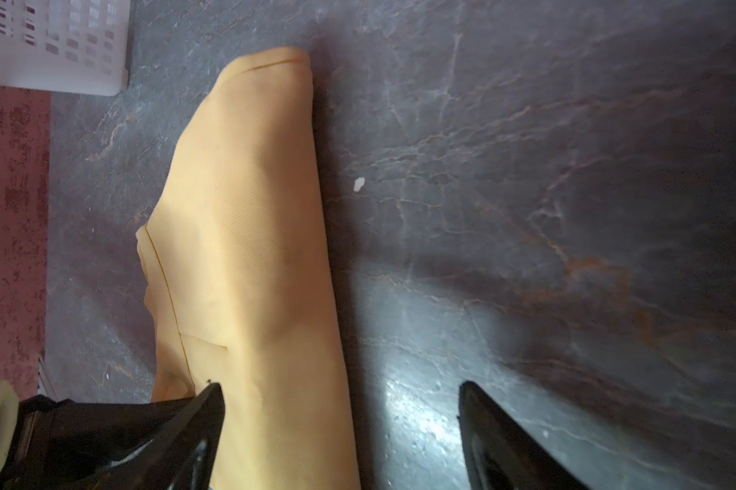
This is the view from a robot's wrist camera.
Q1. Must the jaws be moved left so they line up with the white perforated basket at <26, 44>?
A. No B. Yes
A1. B.

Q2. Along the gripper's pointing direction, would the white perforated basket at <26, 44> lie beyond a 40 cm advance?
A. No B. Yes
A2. A.

